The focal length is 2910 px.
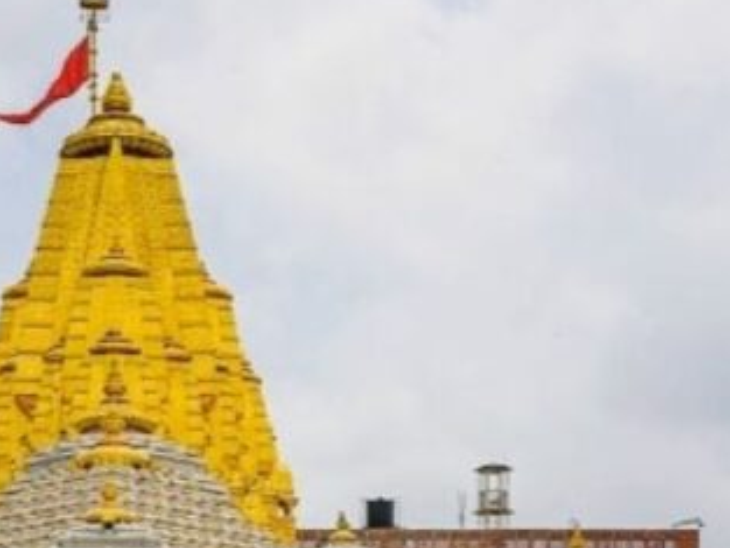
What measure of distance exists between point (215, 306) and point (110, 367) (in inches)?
407

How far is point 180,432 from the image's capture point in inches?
2756

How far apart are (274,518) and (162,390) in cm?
587

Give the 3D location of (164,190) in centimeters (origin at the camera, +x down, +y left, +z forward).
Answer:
(-222, 531, 7719)

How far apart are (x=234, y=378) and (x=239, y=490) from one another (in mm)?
3564

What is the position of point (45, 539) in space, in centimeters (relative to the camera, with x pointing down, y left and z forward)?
(558, 671, 6089)

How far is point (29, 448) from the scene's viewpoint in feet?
234

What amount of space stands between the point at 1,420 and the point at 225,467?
19.7ft

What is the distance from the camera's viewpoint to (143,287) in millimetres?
71412

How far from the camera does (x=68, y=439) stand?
63816 mm

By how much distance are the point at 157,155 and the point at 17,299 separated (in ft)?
17.5

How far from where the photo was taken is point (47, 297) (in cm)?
7583

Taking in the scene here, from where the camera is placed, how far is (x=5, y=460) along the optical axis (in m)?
72.0

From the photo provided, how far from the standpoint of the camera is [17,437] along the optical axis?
72.6 metres

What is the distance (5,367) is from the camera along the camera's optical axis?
74710 millimetres

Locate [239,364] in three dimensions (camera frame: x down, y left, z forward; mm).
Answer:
(2394, 3320, 76737)

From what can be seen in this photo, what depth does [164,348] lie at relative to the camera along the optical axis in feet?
234

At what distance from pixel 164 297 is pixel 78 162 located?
17.1ft
